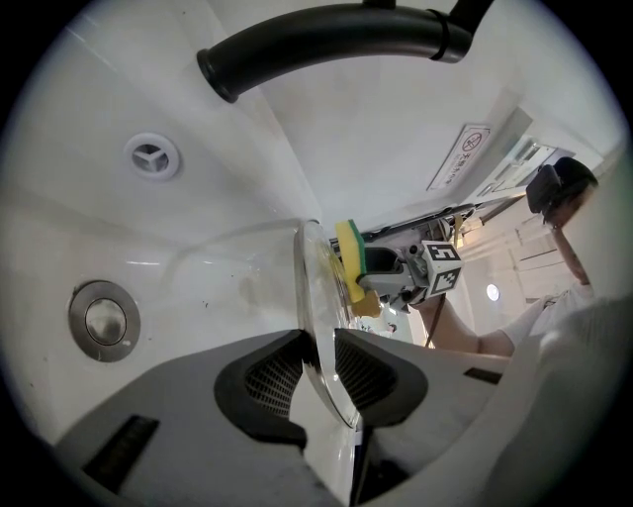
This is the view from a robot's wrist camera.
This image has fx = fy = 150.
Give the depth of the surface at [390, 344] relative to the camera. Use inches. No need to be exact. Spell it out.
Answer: Three inches
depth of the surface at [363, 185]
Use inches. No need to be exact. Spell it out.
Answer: Thirteen inches
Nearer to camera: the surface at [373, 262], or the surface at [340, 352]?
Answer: The surface at [340, 352]
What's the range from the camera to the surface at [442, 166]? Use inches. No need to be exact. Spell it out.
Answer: Twelve inches
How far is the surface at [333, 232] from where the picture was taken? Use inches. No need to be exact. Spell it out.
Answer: Twenty-one inches
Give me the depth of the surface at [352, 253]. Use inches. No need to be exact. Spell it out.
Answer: Eight inches
